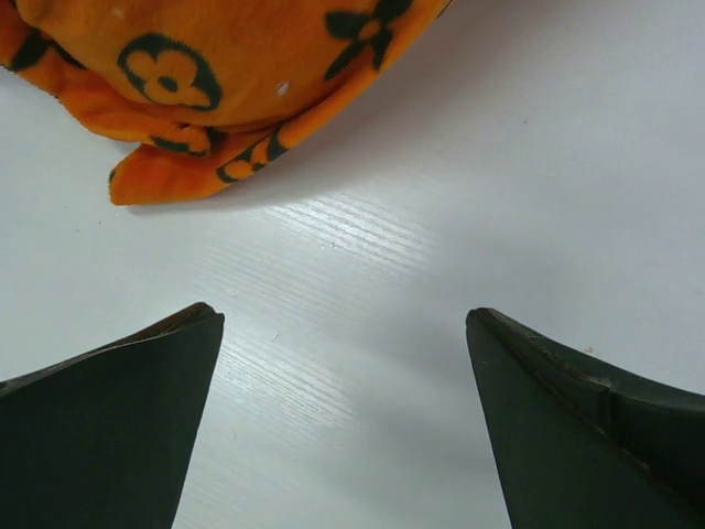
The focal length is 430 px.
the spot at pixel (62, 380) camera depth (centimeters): 8.0
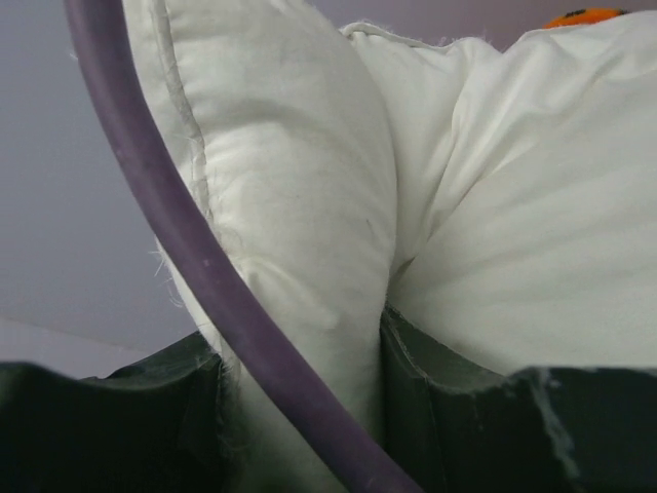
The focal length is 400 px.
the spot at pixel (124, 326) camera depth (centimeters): 43.6
